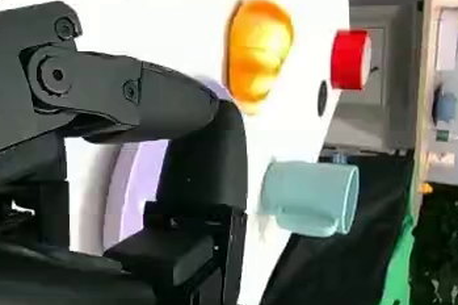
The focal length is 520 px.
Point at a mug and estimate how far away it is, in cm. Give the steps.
Location: (312, 197)
Edges: (307, 236), (311, 163)
Apparent span = sqrt((311 - 307)^2 + (236 - 163)^2) = 73 px
Real span: about 8.3 cm
Depth = focal length * real span / apparent span = 520 * 8.3 / 73 = 59.1 cm
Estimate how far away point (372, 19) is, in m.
2.055
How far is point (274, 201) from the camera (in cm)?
58.2
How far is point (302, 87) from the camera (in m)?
0.680
